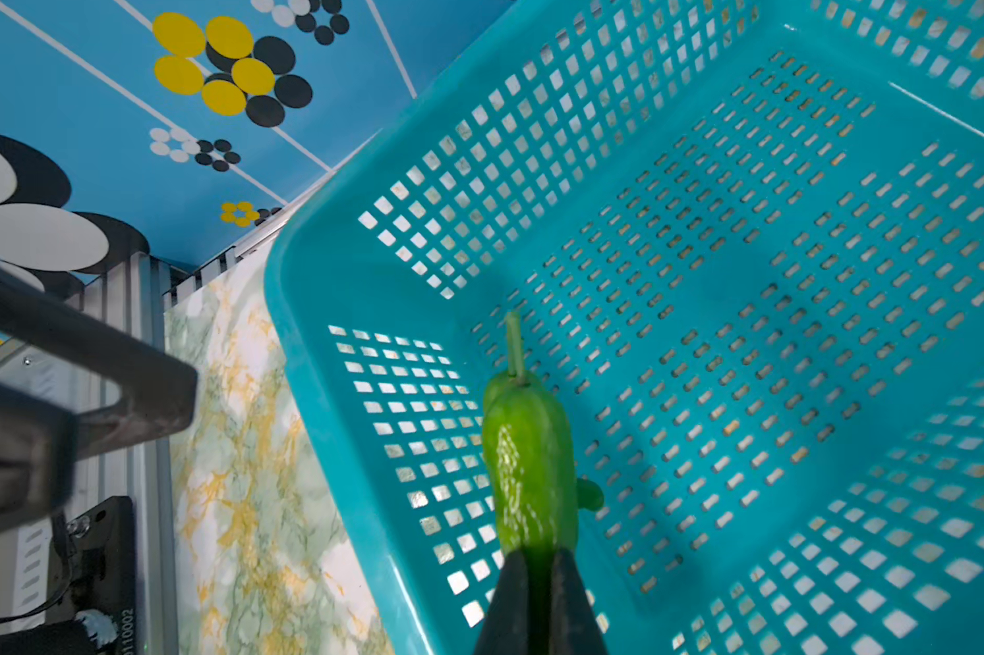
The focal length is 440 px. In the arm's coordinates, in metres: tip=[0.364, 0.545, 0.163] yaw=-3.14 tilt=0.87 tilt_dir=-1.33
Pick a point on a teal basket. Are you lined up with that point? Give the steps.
Teal basket: at (774, 161)
Spot straight below the gripper: (598, 540)
Error right in the picture: about 0.108 m
Error up in the picture: about 0.185 m
Picture right, in the arm's axes = (cos(yaw), sin(yaw)) = (cos(-3.14), sin(-3.14)) = (-1.000, -0.002)
Picture up, in the arm's axes = (-sin(yaw), cos(yaw)) = (0.002, -1.000)
Move = error right * picture right + error up * picture up = 0.108 * (-1.000, -0.002) + 0.185 * (0.002, -1.000) = (-0.108, -0.185) m
New position = tip + move = (0.364, 0.545) + (-0.108, -0.185) = (0.256, 0.360) m
Distance to move = sqrt((-0.108)^2 + (-0.185)^2) = 0.214 m
Lined up (within 0.02 m)? 0.214 >= 0.02, so no
